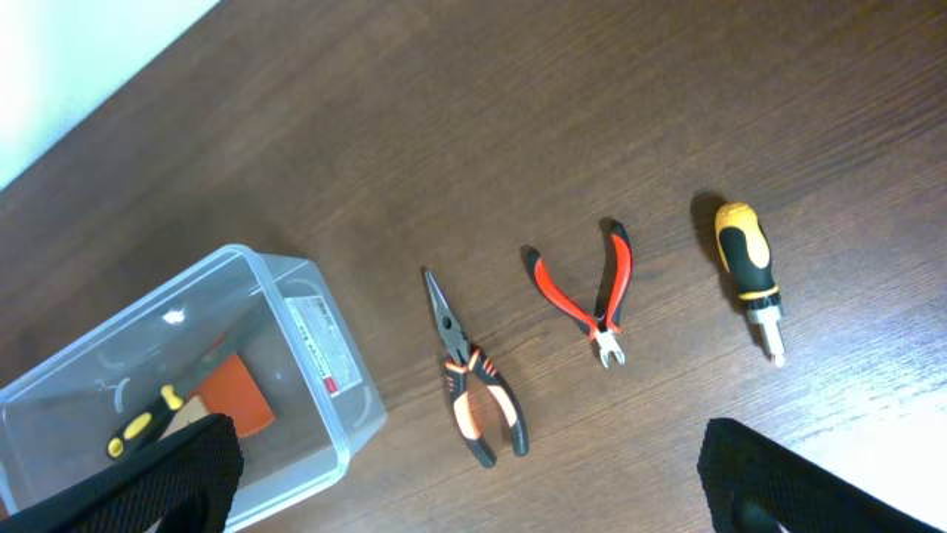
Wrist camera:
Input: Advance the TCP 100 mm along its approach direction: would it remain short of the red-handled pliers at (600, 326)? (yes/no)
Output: Yes
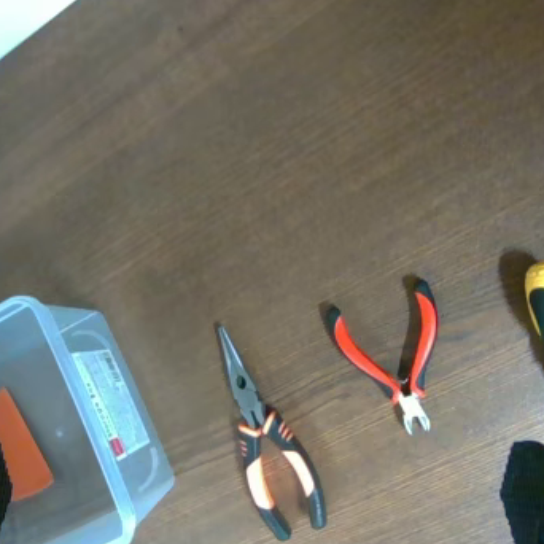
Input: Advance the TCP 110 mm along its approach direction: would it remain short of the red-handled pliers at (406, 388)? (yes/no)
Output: Yes
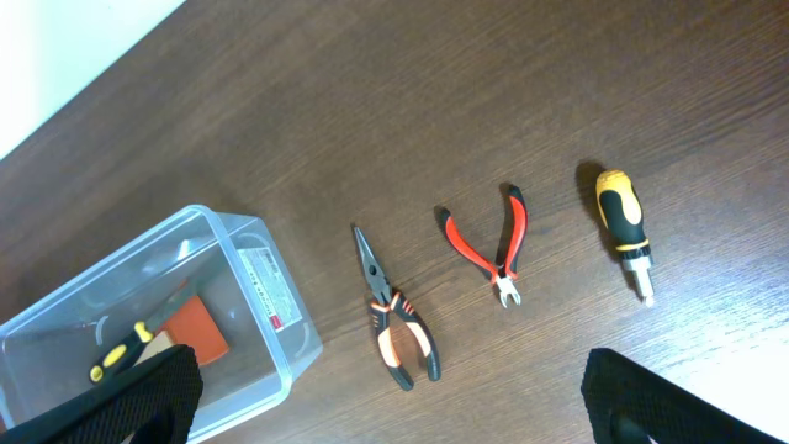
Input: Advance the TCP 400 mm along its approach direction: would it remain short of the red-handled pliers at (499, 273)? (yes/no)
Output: No
